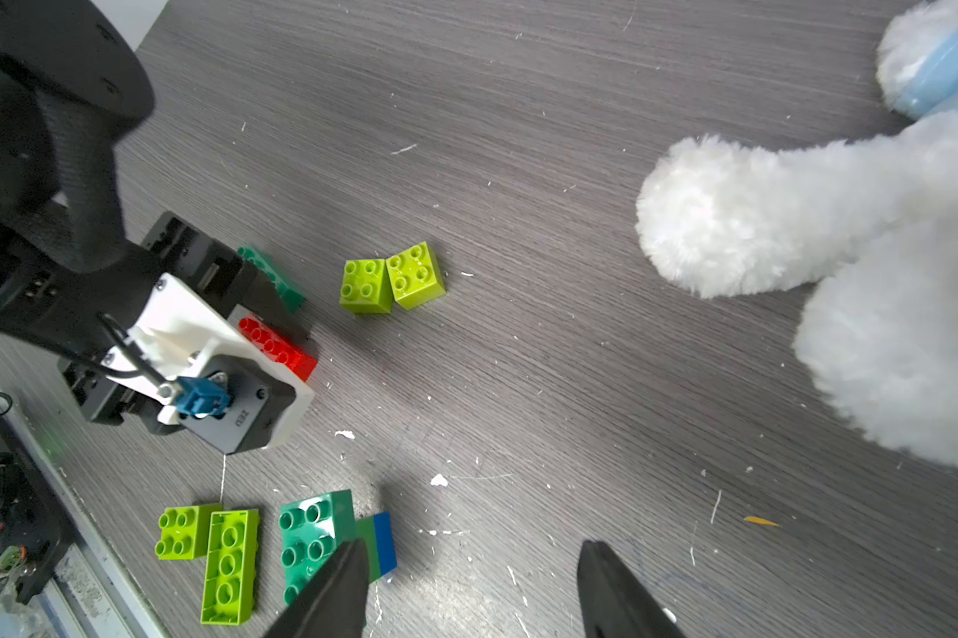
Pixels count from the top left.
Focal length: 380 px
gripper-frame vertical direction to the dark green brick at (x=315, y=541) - down
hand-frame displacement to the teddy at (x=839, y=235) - 0.144 m right, 0.055 m up and 0.094 m forward
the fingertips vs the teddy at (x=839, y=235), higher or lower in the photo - lower
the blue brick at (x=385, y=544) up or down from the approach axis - down
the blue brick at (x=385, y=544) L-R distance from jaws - 0.059 m left
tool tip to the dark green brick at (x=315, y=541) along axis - 0.064 m
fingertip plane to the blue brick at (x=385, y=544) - 0.092 m
